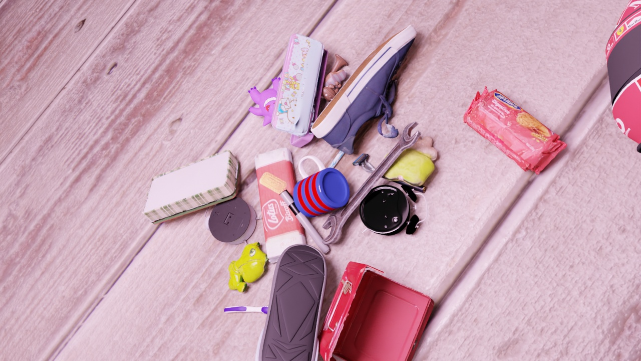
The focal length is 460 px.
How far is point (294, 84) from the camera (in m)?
0.889
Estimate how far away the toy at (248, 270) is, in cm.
89.2
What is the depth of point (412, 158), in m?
0.815
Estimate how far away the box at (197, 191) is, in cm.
97.0
